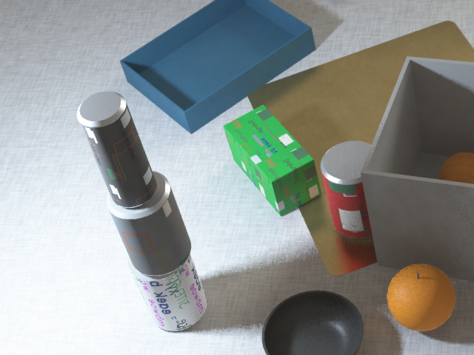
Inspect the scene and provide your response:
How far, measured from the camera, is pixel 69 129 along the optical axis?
1704mm

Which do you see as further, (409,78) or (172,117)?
(172,117)

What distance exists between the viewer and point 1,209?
1615 mm

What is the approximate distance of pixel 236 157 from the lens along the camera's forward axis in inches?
61.45

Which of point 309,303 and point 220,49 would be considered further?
point 220,49

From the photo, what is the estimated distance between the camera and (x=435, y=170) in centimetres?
148.9

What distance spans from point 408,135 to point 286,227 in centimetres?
19.8

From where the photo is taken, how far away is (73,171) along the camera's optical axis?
1638 millimetres

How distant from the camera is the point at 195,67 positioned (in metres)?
1.737

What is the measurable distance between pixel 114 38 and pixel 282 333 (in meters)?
0.686

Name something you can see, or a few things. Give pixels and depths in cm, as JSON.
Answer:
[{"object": "can", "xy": [153, 231], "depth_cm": 126.4}]

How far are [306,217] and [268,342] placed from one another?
0.215 m

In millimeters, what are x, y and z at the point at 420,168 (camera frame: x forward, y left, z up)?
(1496, -242, 11)

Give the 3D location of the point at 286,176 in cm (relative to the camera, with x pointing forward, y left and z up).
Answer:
(145.2, -6.3, 0.1)

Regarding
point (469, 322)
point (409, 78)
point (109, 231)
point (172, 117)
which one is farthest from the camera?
point (172, 117)

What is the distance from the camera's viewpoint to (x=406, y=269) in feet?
4.292

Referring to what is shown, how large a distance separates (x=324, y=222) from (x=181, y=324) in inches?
9.20

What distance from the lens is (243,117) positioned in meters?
1.539
